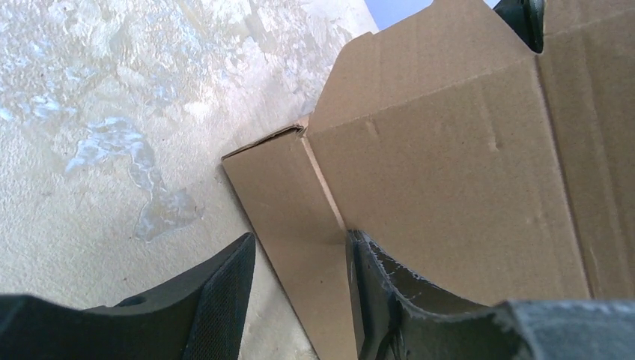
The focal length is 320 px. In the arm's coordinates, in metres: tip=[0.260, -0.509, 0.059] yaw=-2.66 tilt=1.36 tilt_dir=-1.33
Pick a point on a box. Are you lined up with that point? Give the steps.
Box: at (459, 153)
Going straight down, the gripper lands at: (244, 249)
Gap right in the picture ≈ 0.004 m
Gap up in the picture ≈ 0.018 m
Picture right, in the arm's axes = (cos(yaw), sin(yaw)) = (cos(-2.66), sin(-2.66)) = (-0.886, -0.463)
Picture up, in the arm's axes = (-sin(yaw), cos(yaw)) = (0.463, -0.886)
Move = gap right * picture right + gap up * picture up = 0.004 * (-0.886, -0.463) + 0.018 * (0.463, -0.886) = (0.005, -0.018) m
Target = tip + move = (0.260, -0.509) + (0.005, -0.018) = (0.265, -0.527) m
Distance to move = sqrt(0.005^2 + (-0.018)^2) = 0.019 m
Lined up (within 0.02 m)? 0.019 < 0.02, so yes
